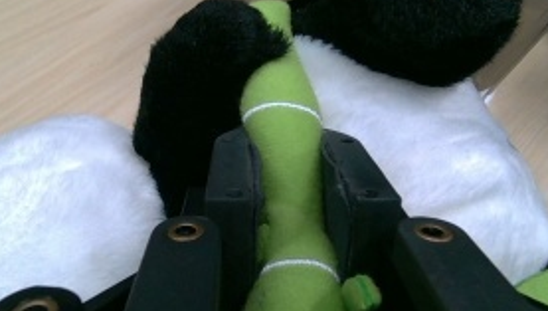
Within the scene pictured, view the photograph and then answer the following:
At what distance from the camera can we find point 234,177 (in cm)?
7.8

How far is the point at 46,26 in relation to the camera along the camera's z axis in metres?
0.37

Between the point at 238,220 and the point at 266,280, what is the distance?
1.4 cm

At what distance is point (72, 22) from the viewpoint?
37.4 centimetres

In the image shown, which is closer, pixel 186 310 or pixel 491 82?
pixel 186 310

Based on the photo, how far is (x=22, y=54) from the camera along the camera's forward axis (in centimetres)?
35.1

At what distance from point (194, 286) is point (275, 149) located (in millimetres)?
41

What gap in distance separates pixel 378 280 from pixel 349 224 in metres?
0.01

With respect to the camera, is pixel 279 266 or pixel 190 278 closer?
pixel 190 278

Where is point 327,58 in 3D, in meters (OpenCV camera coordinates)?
(0.014, -0.026, 0.116)

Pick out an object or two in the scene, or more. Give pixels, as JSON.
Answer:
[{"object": "green bamboo stalk", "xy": [277, 96]}]

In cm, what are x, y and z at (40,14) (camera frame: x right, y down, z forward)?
(-21.7, -13.0, 37.8)

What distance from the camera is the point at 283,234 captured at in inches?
3.32

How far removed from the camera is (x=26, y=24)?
37.1 centimetres

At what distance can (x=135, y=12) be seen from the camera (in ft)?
1.25

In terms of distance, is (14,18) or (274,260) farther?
(14,18)

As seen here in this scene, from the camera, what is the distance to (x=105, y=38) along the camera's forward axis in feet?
1.19

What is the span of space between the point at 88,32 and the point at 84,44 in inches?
0.60
